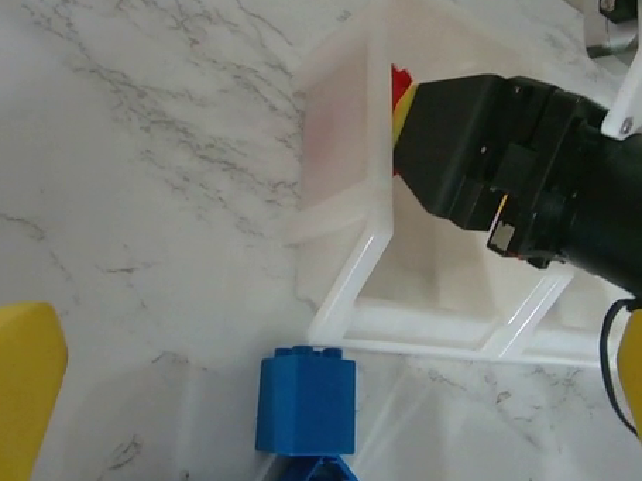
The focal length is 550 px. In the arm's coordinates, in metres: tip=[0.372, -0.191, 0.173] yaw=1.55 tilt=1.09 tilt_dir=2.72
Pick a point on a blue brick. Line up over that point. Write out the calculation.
Blue brick: pixel (306, 384)
Spot straight below the gripper: (95, 377)
Offset right in the image ≈ 0.077 m
Offset up in the image ≈ 0.001 m
Image right, in the arm's axes = (cos(yaw), sin(yaw)) = (cos(1.55), sin(1.55)) = (0.021, 1.000)
Image up, in the arm's axes = (-sin(yaw), cos(yaw)) = (-1.000, 0.021)
Move = offset right × image right + offset up × image up = 0.077 × (0.021, 1.000) + 0.001 × (-1.000, 0.021) = (0.001, 0.077) m
Goal = tip + move = (0.372, -0.191) + (0.001, 0.077) = (0.373, -0.114) m
Length of the move = √(0.001² + 0.077²) = 0.077 m
Already lined up (within 0.02 m)? 0.077 ≥ 0.02, so no
